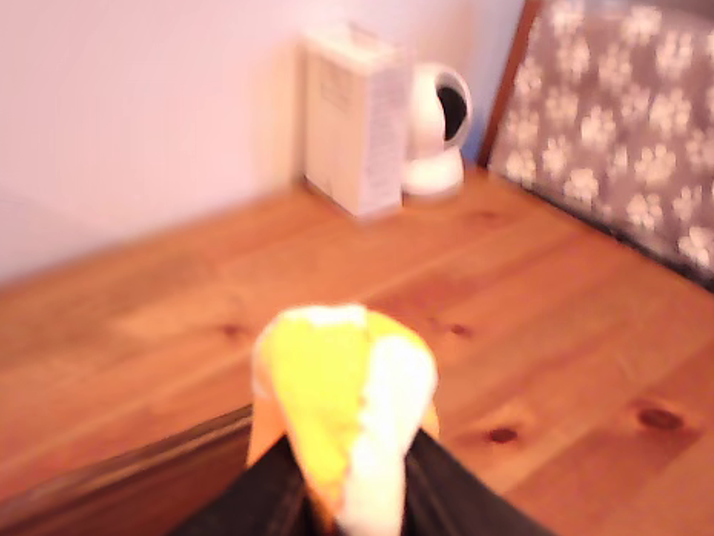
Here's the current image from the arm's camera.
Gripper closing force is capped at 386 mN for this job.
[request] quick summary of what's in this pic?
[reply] A blurry view of a wooden surface with a yellow and white object at the gripper, a white box and a rounded white device with a black face by the wall, and a floral-patterned panel on the right.
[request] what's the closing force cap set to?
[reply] 386 mN
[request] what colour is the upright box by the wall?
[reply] The box is white.
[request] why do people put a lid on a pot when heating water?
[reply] It traps heat and steam, so the water boils sooner.
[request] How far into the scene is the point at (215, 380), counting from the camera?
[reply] 47.4 centimeters
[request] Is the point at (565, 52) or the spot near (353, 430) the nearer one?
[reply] The spot near (353, 430)
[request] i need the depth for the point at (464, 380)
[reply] 48.6 centimeters
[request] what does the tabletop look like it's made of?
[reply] Knotty wood, maybe pine
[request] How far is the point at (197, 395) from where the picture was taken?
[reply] 46.2 centimeters
